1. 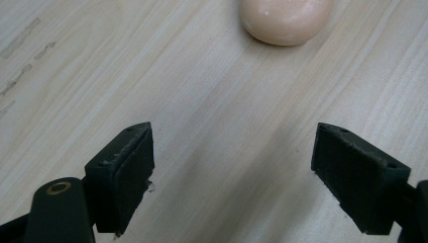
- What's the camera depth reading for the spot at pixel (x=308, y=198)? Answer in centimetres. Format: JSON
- {"result_cm": 12.0}
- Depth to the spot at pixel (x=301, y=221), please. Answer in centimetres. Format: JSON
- {"result_cm": 11.8}
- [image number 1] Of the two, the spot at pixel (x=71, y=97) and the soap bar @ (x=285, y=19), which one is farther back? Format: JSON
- {"result": "spot at pixel (x=71, y=97)"}
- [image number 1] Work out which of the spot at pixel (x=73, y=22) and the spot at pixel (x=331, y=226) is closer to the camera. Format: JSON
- {"result": "spot at pixel (x=331, y=226)"}
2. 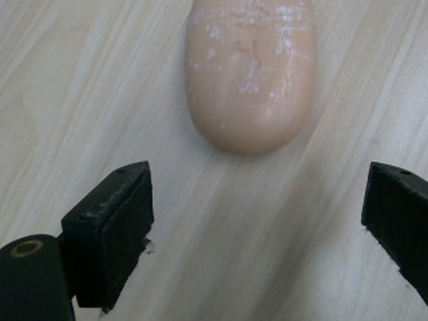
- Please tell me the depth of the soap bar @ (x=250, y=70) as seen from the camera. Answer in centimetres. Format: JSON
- {"result_cm": 11.6}
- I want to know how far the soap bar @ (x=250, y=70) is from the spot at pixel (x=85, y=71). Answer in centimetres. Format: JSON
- {"result_cm": 9.4}
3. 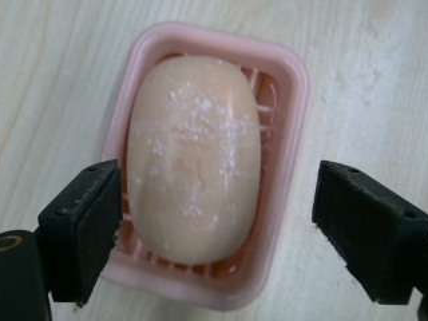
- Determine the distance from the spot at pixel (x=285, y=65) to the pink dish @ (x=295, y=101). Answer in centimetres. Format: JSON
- {"result_cm": 1.7}
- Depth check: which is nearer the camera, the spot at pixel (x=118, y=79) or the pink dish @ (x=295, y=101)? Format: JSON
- {"result": "pink dish @ (x=295, y=101)"}
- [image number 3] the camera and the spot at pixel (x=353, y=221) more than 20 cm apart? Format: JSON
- {"result": false}
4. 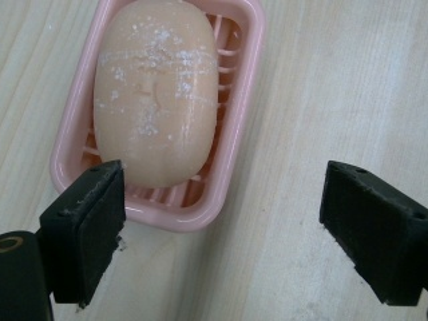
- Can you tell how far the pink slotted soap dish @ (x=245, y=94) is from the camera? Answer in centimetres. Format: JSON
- {"result_cm": 13.7}
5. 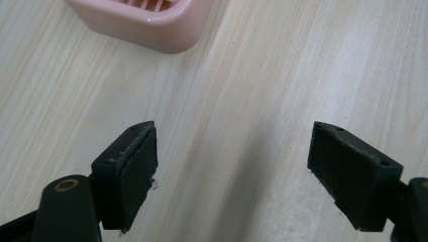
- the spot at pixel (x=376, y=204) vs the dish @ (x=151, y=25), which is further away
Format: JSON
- {"result": "dish @ (x=151, y=25)"}
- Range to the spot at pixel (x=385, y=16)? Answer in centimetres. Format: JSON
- {"result_cm": 14.3}
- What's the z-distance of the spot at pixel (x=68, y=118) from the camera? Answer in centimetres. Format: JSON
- {"result_cm": 14.1}
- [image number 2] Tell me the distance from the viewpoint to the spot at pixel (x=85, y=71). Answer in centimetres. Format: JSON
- {"result_cm": 15.8}
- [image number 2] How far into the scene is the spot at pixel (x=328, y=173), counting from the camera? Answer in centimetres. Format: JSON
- {"result_cm": 13.3}
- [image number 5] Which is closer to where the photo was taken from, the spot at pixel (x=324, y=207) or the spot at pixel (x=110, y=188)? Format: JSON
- {"result": "spot at pixel (x=110, y=188)"}
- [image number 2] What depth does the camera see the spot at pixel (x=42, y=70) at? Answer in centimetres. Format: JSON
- {"result_cm": 16.2}
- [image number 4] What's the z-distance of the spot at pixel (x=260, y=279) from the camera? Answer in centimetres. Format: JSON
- {"result_cm": 15.8}
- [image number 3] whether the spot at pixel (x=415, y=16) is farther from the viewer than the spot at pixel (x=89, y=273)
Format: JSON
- {"result": true}
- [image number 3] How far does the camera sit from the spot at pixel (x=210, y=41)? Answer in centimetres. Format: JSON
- {"result_cm": 13.8}
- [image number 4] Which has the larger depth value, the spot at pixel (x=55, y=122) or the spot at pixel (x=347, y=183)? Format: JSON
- {"result": "spot at pixel (x=55, y=122)"}
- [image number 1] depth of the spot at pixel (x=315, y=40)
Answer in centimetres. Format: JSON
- {"result_cm": 14.0}
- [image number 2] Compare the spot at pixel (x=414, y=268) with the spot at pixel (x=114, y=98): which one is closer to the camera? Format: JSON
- {"result": "spot at pixel (x=414, y=268)"}
